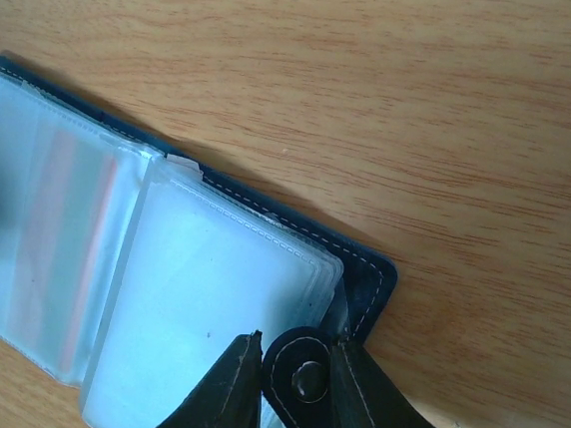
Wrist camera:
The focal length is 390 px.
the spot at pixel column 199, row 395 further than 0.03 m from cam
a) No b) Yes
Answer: b
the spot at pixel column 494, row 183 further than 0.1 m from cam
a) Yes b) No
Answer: b
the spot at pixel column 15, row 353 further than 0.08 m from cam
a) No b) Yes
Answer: b
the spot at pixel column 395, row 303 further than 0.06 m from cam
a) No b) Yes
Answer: b
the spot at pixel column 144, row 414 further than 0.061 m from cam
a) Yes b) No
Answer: a
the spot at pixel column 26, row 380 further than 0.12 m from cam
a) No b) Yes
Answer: b
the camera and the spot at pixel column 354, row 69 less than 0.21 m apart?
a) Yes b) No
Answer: a
